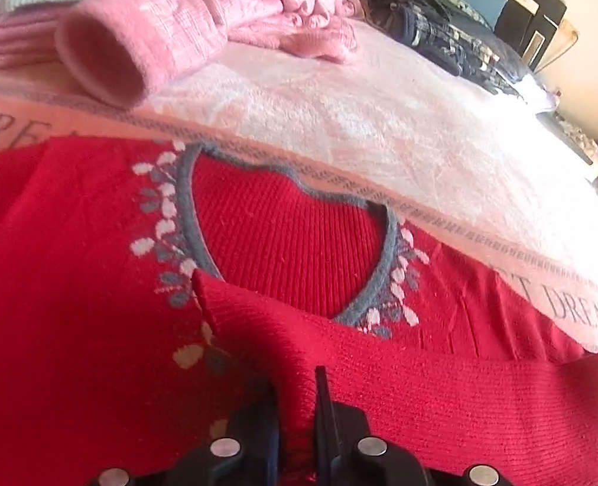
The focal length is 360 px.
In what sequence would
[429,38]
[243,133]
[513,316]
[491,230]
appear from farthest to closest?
[429,38]
[491,230]
[243,133]
[513,316]

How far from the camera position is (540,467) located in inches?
5.94

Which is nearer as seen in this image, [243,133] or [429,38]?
[243,133]

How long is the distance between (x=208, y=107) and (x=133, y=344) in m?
0.237

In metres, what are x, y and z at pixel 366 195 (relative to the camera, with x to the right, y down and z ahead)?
(0.057, -0.040, 0.301)

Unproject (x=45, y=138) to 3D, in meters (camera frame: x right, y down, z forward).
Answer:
(-0.193, -0.086, 0.223)

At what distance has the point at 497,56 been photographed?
0.980 m

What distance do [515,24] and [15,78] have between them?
178.1cm

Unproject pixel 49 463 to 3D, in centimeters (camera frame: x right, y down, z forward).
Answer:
(-10.0, 8.5, 9.9)

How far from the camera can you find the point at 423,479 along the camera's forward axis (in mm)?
62

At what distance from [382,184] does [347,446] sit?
0.894 ft

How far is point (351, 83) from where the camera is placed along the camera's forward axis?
48.8 cm

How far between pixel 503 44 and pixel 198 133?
129.0 cm

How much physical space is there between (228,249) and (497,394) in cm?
18.6

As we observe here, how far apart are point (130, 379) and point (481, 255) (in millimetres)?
305

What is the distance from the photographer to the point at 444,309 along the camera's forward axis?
0.773 ft

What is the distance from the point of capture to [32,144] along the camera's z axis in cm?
20.7

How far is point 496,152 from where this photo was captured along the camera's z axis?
54.6 cm

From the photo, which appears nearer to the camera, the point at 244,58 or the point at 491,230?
the point at 491,230

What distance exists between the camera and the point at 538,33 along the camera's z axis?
122.6cm

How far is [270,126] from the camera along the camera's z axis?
1.060ft

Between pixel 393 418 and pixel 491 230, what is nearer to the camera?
pixel 393 418

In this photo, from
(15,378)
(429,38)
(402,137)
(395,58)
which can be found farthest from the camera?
(429,38)
